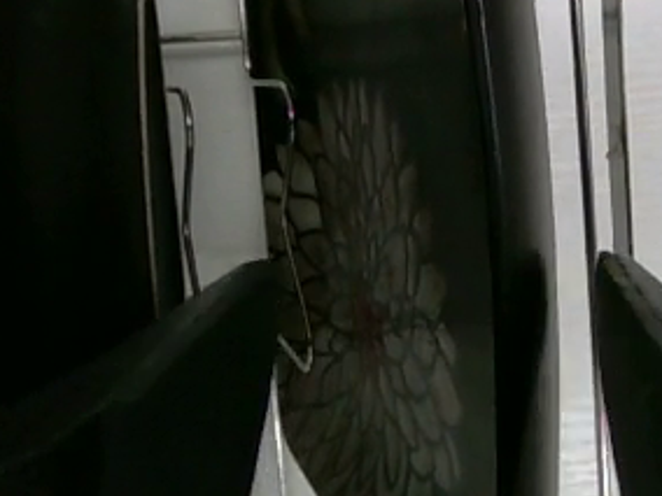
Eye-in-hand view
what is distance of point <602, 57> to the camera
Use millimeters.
About 336 mm
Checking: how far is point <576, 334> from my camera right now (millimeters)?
About 355 mm
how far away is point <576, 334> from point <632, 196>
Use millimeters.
About 58 mm
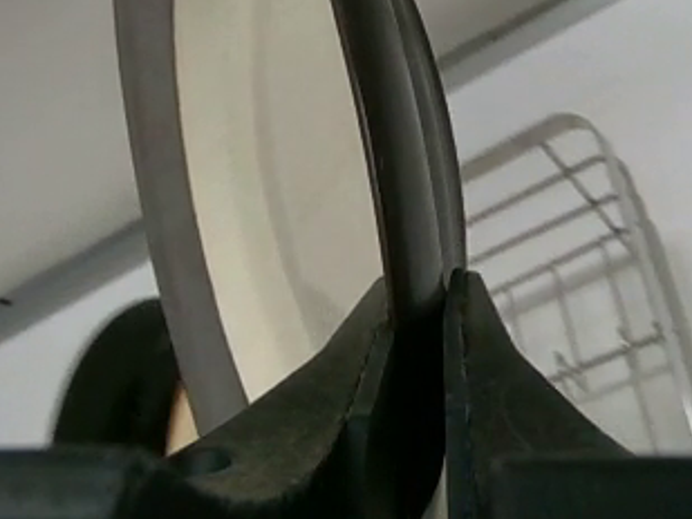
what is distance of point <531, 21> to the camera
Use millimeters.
About 586 mm
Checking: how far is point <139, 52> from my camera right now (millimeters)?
About 261 mm
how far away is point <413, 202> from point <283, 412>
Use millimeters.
About 43 mm
